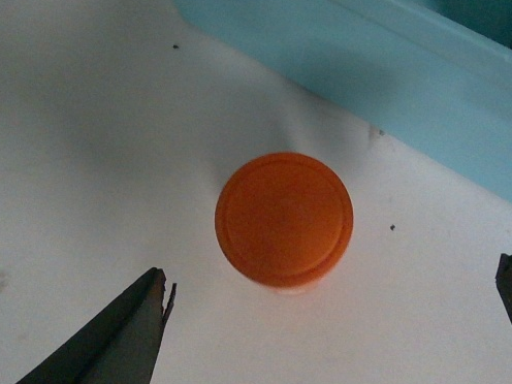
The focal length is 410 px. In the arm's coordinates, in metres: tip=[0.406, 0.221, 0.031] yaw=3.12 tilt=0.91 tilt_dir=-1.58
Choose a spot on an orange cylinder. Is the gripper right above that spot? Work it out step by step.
Orange cylinder: at (284, 218)
Going straight down, the gripper lands at: (306, 290)
Error right in the image ~ -0.008 m
Error up in the image ~ 0.024 m
Image right, in the arm's axes = (cos(yaw), sin(yaw)) = (cos(3.12), sin(3.12)) = (-1.000, 0.022)
Image up, in the arm's axes = (-sin(yaw), cos(yaw)) = (-0.022, -1.000)
Move = error right * image right + error up * image up = -0.008 * (-1.000, 0.022) + 0.024 * (-0.022, -1.000) = (0.007, -0.024) m
Target = tip + move = (0.406, 0.221) + (0.007, -0.024) = (0.413, 0.197) m
Distance to move = sqrt(0.007**2 + (-0.024)**2) = 0.025 m
Lined up (within 0.02 m)? 0.025 >= 0.02, so no
